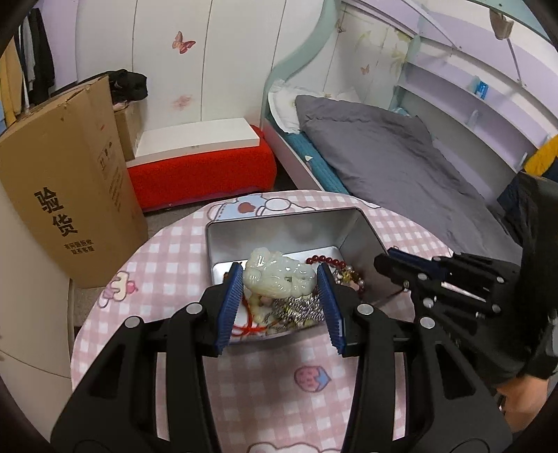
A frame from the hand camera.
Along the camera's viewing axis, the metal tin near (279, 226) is 19 cm out.
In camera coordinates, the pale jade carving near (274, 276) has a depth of 12 cm.
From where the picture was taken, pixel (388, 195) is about 70 cm away.
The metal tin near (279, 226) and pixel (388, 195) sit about 65 cm from each other.
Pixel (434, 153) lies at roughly 108 cm from the camera.
